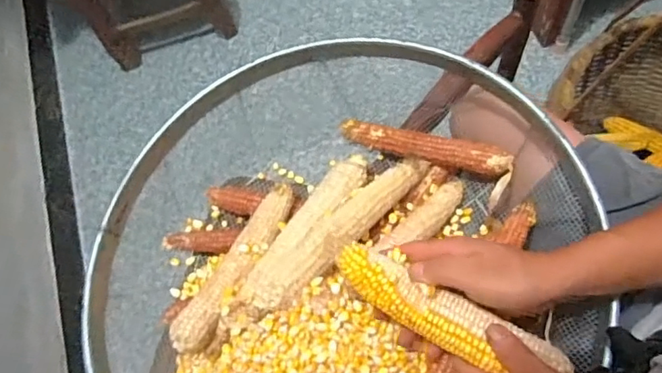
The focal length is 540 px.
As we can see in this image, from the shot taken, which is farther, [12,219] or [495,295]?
[12,219]

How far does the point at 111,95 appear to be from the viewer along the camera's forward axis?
4.038ft

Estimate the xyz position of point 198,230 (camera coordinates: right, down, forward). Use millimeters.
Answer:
(-148, 52, 632)

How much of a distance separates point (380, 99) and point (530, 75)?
323mm

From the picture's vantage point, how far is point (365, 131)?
0.62 meters

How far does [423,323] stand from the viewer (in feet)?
1.42

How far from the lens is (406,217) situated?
58.1 cm

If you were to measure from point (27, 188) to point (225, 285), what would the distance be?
24.66 inches

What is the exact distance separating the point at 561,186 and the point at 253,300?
1.092ft

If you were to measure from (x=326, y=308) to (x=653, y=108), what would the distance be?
762 mm

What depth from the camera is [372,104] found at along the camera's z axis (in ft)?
3.77

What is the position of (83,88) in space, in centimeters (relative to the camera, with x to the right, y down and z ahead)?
(-53.1, -20.7, 126.1)

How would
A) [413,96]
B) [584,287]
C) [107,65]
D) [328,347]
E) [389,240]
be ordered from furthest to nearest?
1. [107,65]
2. [413,96]
3. [389,240]
4. [328,347]
5. [584,287]

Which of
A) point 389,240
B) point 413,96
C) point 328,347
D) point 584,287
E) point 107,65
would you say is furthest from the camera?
point 107,65

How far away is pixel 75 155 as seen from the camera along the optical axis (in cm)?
119.7

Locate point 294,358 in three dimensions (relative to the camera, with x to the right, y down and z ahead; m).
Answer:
(-0.033, 0.163, 0.501)

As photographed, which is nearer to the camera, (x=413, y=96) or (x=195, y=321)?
(x=195, y=321)

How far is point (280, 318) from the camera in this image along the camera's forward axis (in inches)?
20.30

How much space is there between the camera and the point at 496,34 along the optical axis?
730mm

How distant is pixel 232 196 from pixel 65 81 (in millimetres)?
821

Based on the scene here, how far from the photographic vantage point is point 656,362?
1.154 ft

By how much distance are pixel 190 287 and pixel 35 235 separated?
49.5 centimetres
